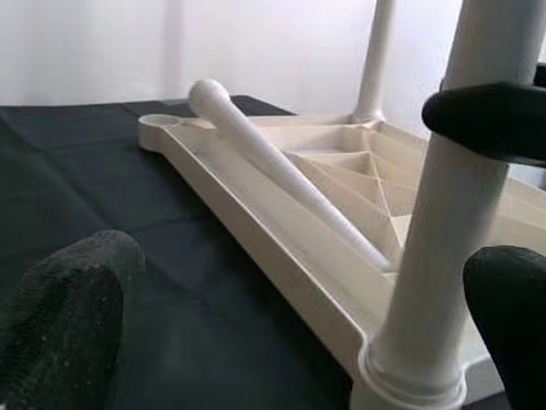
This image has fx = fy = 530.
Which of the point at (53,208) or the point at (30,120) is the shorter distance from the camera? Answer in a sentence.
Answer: Comparing how far the point at (53,208) and the point at (30,120) are from the camera, the nearer is the point at (53,208).
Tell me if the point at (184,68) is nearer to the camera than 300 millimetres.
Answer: no
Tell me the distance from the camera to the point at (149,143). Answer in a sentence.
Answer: Relative to the camera, the point at (149,143) sits at a depth of 536 millimetres.
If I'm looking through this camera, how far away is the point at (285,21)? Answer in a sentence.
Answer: The point at (285,21) has a depth from the camera of 842 millimetres.
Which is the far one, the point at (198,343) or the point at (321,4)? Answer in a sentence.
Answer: Checking the point at (198,343) against the point at (321,4), the farther from the camera turns out to be the point at (321,4).
